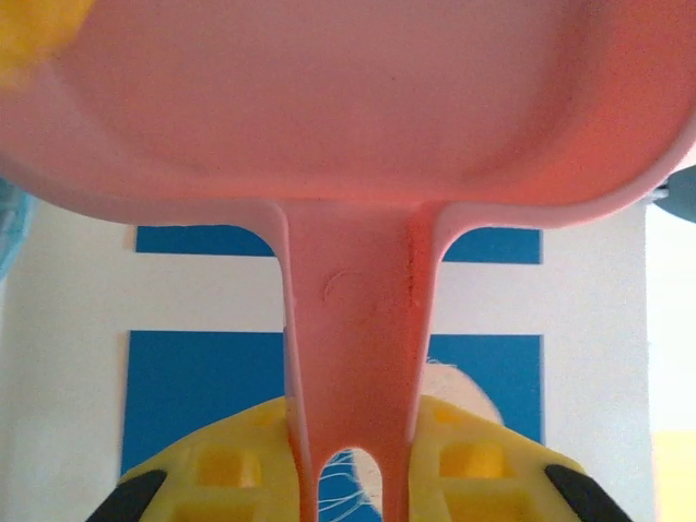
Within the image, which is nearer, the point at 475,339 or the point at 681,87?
the point at 681,87

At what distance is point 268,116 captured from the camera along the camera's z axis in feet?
0.326

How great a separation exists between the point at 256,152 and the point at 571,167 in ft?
0.231

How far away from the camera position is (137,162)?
0.095 meters

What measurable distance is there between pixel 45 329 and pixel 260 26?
0.653 m

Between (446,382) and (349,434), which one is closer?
(349,434)

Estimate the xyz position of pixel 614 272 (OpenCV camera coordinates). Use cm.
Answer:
(43.1, 1.9, 68.8)

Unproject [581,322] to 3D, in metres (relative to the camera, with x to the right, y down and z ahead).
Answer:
(0.369, 0.097, 0.673)

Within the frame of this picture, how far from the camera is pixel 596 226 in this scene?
0.692m

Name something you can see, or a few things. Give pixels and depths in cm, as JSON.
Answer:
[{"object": "dustpan", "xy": [357, 108], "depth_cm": 10.3}]

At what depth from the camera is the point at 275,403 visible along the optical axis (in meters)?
0.087

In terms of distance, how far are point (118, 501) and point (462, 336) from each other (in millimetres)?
625

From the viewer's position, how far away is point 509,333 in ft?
2.152

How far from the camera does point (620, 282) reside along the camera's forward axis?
0.688m

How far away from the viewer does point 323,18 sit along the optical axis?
0.332 feet

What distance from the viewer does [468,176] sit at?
10.3 cm

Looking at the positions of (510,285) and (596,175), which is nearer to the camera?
(596,175)

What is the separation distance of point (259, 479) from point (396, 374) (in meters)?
0.028
